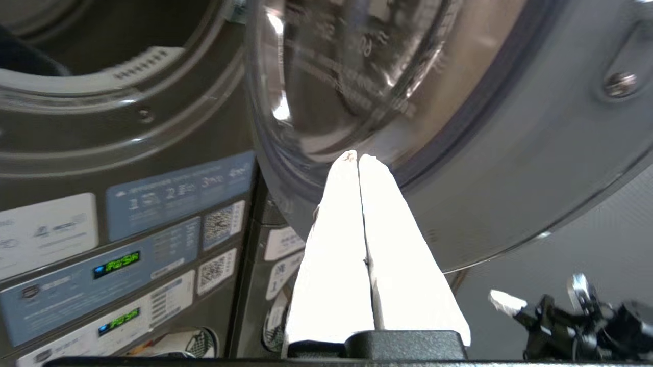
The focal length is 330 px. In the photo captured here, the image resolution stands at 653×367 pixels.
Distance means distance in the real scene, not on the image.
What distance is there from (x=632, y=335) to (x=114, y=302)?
2.426 ft

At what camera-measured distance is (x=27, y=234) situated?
404 mm

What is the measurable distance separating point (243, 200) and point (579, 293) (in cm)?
60.2

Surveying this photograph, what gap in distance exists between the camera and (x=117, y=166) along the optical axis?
1.507ft

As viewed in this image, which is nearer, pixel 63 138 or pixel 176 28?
pixel 63 138

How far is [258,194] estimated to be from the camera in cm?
82.9

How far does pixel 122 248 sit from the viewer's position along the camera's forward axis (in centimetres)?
52.2

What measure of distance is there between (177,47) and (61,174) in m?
0.23

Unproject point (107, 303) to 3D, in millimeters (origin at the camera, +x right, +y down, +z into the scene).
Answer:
(-361, 189, 546)

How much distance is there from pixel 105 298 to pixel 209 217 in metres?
0.21

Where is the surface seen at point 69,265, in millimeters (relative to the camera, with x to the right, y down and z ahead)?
(-364, 109, 468)

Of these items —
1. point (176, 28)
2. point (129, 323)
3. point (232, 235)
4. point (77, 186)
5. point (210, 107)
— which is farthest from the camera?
point (232, 235)

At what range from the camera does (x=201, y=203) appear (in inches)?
24.61

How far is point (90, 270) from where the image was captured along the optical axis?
0.49m

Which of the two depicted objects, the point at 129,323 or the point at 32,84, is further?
the point at 129,323

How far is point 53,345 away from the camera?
50.4 centimetres

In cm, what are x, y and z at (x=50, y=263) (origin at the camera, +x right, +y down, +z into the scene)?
(-37.1, 10.2, 44.4)

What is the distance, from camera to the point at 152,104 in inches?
19.02

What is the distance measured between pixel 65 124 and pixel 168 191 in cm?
17.6

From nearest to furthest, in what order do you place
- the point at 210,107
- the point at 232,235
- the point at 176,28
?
the point at 176,28 < the point at 210,107 < the point at 232,235

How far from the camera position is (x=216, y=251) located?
0.74 metres

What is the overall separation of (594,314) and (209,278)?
699 mm

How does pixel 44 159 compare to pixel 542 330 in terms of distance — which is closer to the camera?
pixel 44 159
